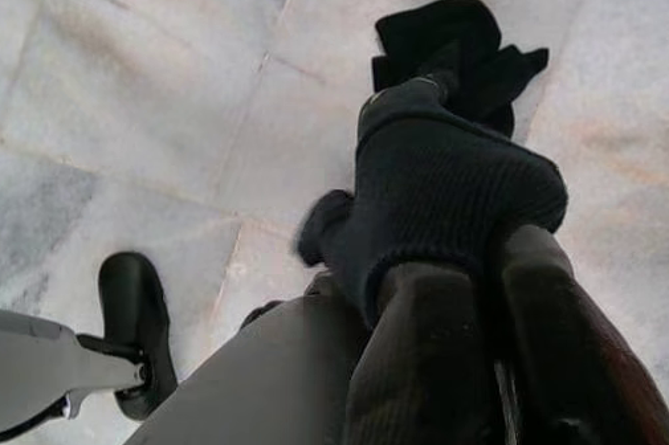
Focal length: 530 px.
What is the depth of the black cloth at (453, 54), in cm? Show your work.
Physical size ~ 18.1 cm
Endpoints: (376, 28), (529, 80)
Size in pixels = sqrt((529 - 376)**2 + (80 - 28)**2) = 162 px
Distance = focal length * physical size / size in pixels = 530 * 18.1 / 162 = 59.2 cm
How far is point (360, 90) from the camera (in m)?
0.604
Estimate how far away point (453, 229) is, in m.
0.087
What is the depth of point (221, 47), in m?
0.606
